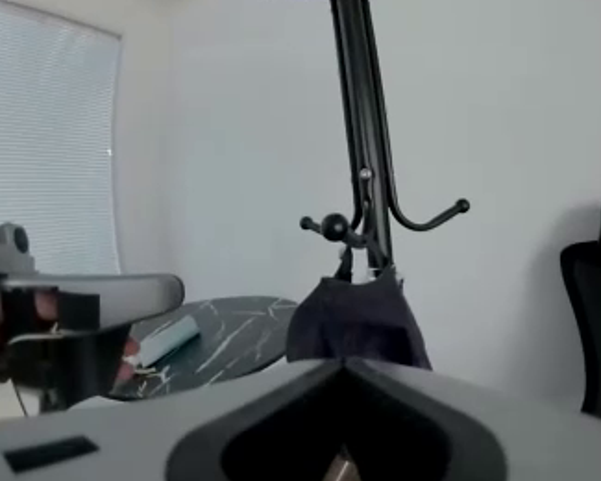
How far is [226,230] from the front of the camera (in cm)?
134.7

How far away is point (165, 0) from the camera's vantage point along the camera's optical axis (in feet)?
5.25

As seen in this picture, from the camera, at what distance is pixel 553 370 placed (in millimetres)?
659

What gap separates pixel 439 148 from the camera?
0.79 m

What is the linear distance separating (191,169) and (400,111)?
3.650ft

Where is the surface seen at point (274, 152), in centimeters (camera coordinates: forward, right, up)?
(115.1, -11.5, 37.1)

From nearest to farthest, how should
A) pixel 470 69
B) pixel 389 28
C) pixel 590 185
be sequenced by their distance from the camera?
pixel 590 185, pixel 470 69, pixel 389 28

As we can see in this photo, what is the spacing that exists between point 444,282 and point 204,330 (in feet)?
2.71

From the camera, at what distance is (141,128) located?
1593mm

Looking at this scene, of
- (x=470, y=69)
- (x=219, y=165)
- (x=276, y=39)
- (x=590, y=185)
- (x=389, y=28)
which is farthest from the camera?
(x=219, y=165)

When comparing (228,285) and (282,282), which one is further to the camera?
(228,285)

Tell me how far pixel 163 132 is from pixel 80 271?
3.056 feet

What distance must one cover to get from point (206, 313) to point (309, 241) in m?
0.51

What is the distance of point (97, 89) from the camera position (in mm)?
1392

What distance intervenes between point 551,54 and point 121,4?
2427 millimetres

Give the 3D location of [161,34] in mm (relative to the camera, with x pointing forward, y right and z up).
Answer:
(1622, -1036, 1436)

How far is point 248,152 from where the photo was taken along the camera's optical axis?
1.23 metres

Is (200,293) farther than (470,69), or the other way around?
(200,293)

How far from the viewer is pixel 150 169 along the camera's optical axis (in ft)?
5.38

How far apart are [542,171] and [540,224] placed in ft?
0.54

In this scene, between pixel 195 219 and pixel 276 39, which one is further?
pixel 195 219

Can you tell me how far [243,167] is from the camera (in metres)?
1.25

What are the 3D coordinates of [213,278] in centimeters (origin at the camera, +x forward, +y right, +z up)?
(143.9, -45.2, -19.8)
